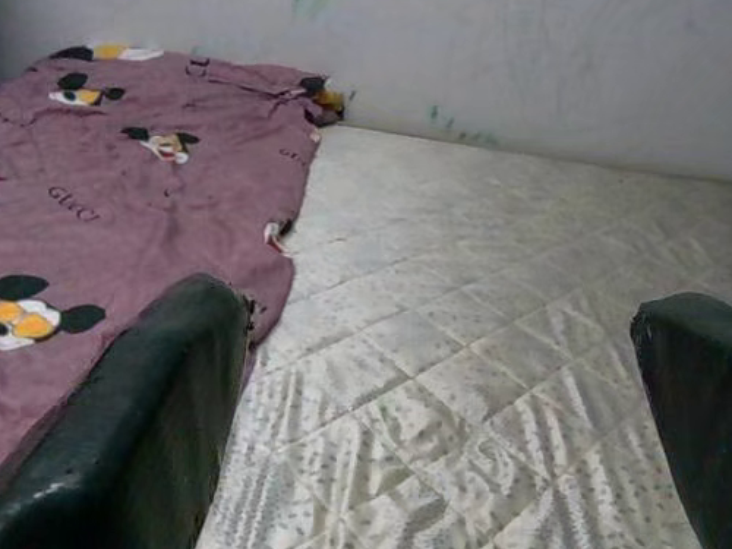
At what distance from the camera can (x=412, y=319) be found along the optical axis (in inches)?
29.70

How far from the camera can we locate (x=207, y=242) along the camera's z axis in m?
0.80

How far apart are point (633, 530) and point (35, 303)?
655 mm

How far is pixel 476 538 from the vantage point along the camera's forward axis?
1.670 ft

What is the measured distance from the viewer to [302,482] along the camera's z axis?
535mm

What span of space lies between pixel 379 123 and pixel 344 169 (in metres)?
0.25

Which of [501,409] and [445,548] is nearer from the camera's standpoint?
[445,548]

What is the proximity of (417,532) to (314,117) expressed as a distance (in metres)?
0.91

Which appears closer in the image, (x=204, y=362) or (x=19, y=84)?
(x=204, y=362)

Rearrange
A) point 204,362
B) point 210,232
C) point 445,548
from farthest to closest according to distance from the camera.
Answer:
1. point 210,232
2. point 445,548
3. point 204,362

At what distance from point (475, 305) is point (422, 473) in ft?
0.98

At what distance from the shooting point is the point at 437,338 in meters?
0.73

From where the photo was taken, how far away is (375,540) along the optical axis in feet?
1.62

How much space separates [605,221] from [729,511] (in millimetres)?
1079

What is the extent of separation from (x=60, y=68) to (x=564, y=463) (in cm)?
113.0

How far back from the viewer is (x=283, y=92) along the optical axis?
3.991 ft

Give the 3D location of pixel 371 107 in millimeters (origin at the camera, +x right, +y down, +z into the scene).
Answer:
(12, -360, 1295)

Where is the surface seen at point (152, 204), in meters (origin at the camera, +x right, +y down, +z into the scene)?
(-0.301, -0.099, 0.862)

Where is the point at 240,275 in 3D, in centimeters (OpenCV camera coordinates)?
(-15.5, 0.2, 75.2)

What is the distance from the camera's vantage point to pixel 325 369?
0.66 meters

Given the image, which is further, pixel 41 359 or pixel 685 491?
pixel 41 359

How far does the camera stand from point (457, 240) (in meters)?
0.94

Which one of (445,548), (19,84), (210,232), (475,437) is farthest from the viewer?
(19,84)
